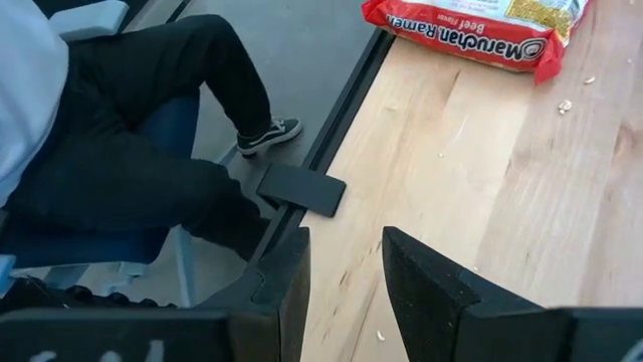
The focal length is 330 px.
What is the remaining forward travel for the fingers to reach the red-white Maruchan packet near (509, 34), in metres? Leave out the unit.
0.118
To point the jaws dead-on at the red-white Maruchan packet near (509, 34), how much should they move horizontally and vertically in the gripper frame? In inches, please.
4.1 to the right; 2.8 up
